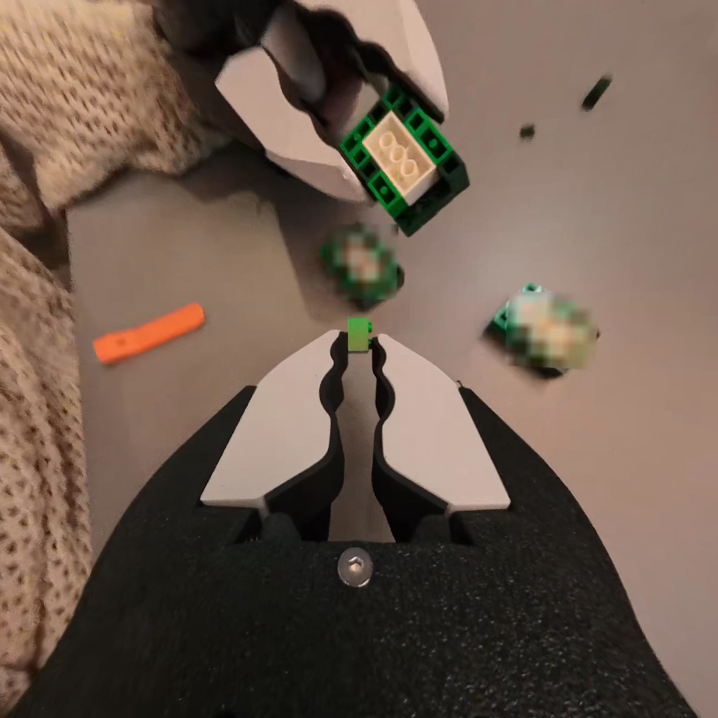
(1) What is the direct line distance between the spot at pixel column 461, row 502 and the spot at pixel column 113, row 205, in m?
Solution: Somewhere around 0.318 meters.
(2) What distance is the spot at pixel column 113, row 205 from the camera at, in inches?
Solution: Estimated at 9.4 inches.
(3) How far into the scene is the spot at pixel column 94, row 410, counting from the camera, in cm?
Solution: The camera is 20.0 centimeters from the spot at pixel column 94, row 410.
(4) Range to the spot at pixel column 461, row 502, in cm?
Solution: That's 6.3 centimeters.
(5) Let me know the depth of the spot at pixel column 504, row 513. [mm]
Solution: Approximately 62 millimeters.
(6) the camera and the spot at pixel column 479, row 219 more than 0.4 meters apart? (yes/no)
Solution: no
